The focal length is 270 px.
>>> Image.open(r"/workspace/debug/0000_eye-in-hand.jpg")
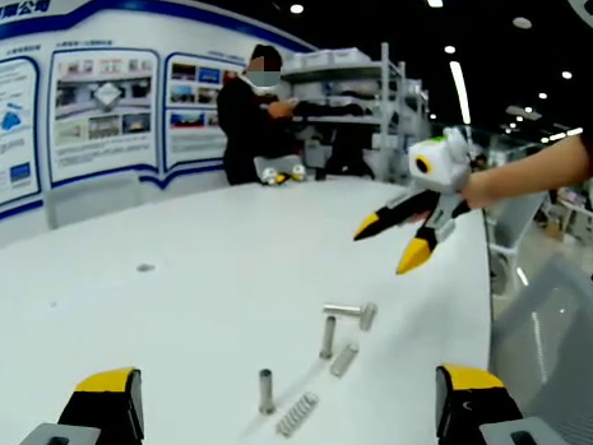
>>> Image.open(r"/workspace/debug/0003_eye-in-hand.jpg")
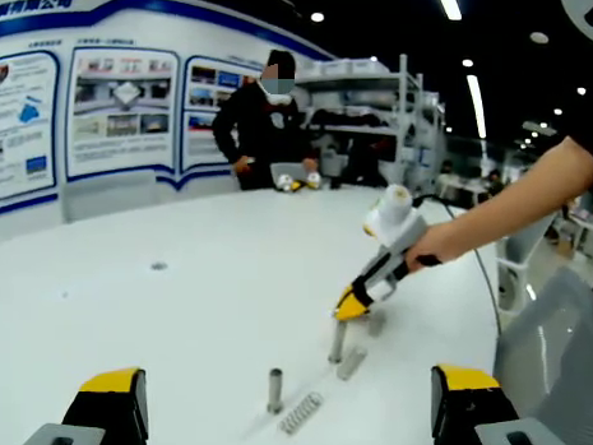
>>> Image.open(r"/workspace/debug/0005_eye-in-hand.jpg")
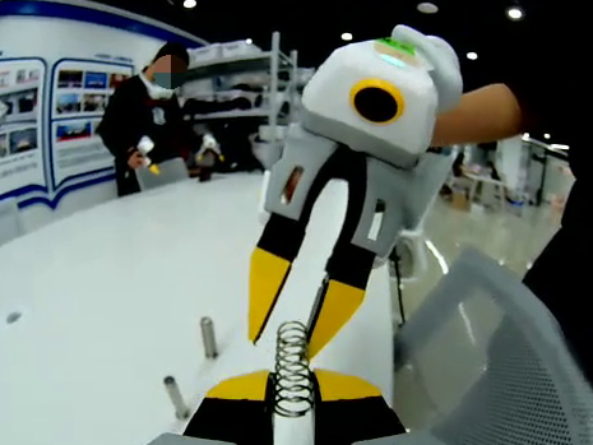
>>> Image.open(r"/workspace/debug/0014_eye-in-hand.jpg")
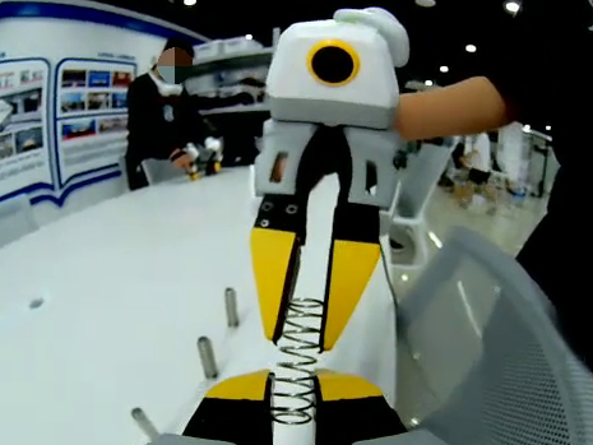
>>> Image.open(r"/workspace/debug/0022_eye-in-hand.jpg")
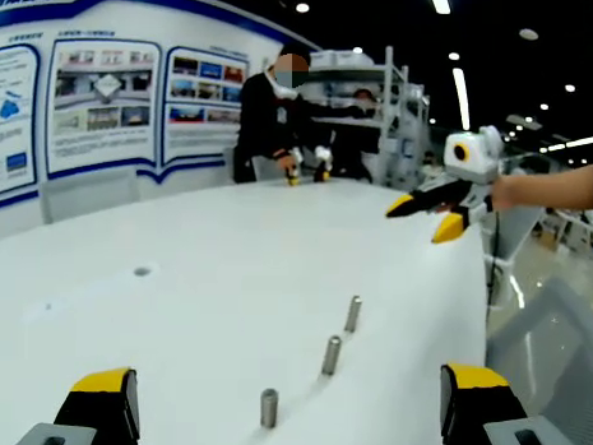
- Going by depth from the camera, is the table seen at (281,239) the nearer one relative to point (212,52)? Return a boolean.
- true
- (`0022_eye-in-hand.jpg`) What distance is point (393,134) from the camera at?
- 245.6 centimeters
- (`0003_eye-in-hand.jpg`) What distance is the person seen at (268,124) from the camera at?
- 149.1 centimeters
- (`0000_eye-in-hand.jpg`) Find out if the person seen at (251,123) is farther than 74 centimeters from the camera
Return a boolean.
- true
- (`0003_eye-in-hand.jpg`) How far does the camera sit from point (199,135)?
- 229.4 centimeters
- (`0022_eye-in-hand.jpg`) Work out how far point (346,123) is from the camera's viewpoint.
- 229.5 centimeters
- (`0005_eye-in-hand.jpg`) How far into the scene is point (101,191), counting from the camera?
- 203.0 centimeters
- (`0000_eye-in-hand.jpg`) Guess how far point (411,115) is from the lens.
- 303.7 centimeters
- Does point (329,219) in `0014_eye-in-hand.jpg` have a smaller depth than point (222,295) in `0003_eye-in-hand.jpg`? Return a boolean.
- false
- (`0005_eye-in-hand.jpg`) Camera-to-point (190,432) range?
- 5.4 centimeters
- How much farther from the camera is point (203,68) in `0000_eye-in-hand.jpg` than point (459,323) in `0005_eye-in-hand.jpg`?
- 193.9 centimeters
